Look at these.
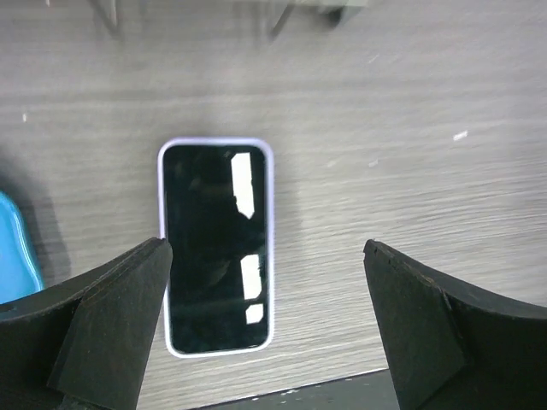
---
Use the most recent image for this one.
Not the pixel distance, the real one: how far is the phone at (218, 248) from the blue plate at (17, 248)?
Looks like 118 millimetres.

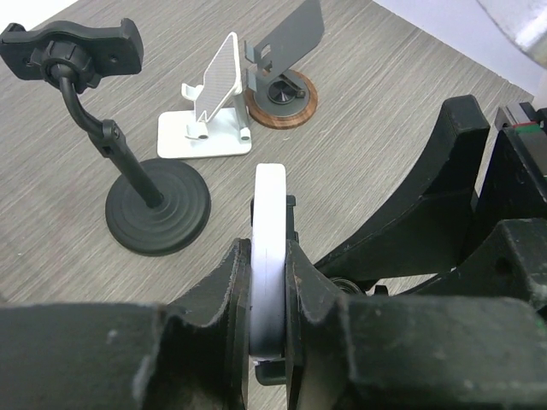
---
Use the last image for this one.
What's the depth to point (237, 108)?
352 millimetres.

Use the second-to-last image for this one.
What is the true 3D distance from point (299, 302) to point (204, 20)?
That's roughly 211 millimetres.

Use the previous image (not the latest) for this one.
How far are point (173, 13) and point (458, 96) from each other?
I get 224 millimetres.

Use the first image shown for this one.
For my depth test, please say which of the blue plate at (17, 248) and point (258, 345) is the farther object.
Point (258, 345) is the farther one.

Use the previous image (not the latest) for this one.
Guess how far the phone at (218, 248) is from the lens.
229 millimetres, roughly.

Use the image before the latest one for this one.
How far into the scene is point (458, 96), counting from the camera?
It's about 268 millimetres away.

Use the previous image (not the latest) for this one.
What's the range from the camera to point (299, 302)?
That's 257 millimetres.

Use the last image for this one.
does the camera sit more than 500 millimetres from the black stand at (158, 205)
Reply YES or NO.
NO

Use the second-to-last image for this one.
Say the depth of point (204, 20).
Looks like 222 millimetres.

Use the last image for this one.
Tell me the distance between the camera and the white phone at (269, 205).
Around 126 millimetres.

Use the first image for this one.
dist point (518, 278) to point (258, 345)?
My estimate is 242 millimetres.

